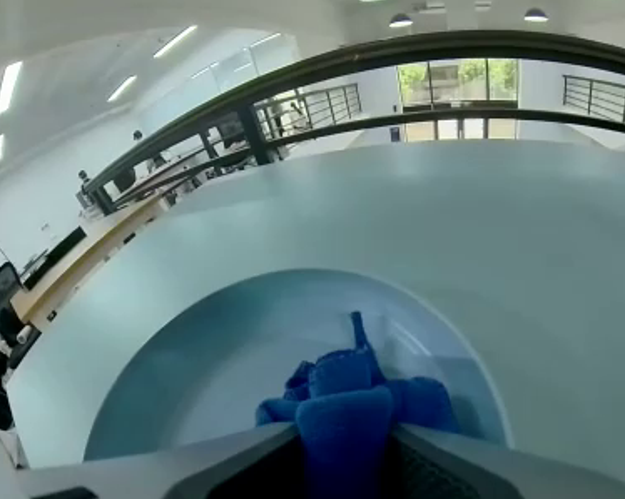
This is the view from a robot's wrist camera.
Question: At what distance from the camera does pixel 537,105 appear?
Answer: 410.9 centimetres

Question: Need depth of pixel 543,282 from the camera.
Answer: 14.9 centimetres

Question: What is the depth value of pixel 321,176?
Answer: 50.9 centimetres

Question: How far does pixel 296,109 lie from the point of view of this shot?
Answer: 479.3 centimetres

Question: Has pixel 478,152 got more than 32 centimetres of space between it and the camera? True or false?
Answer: true

